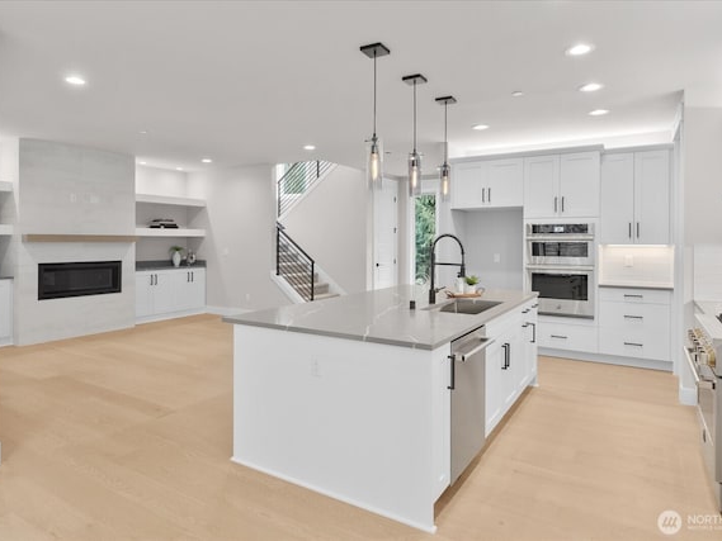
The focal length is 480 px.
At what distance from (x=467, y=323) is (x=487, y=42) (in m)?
1.91

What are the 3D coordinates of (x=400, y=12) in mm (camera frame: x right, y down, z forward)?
(230, -1511, 2770)

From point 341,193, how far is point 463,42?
611 cm

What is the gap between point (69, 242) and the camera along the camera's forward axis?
676 centimetres

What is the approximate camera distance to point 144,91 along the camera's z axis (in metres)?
4.30

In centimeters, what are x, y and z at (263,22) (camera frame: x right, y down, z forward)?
(-60, -153, 294)

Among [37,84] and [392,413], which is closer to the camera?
[392,413]

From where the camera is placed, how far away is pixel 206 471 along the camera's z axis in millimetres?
2851

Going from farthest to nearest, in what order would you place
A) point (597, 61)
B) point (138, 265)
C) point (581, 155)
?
point (138, 265)
point (581, 155)
point (597, 61)

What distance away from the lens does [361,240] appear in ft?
29.3

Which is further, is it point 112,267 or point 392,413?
point 112,267

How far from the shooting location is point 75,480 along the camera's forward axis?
2762 mm

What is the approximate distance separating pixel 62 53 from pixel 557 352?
5.66 metres

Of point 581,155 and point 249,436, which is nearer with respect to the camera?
point 249,436

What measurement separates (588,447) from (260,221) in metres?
6.53

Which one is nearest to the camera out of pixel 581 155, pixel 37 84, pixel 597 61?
pixel 597 61

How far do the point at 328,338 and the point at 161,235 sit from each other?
660cm

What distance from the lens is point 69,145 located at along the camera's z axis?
6658 mm

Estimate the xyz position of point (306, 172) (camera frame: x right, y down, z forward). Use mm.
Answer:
(-1139, -2044, 9967)

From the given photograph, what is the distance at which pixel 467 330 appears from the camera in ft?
8.43

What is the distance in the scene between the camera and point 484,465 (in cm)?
292

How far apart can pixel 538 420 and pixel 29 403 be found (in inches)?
165

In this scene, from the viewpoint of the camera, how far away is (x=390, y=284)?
9257 mm
